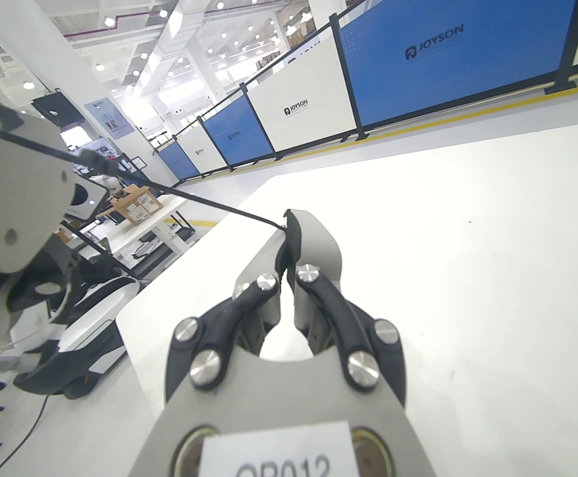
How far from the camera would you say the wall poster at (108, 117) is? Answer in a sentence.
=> The distance from the camera to the wall poster at (108, 117) is 4.03 meters.
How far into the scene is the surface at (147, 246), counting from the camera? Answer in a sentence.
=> From where the picture was taken, the surface at (147, 246) is about 2.67 meters away.
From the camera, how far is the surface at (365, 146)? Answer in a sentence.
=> The range from the camera to the surface at (365, 146) is 2.01 meters.
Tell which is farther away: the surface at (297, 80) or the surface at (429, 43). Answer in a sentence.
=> As for the surface at (297, 80) and the surface at (429, 43), the farther away is the surface at (297, 80).
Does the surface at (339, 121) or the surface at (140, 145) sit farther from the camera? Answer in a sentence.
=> Of the surface at (339, 121) and the surface at (140, 145), the more distant from the viewpoint is the surface at (140, 145).
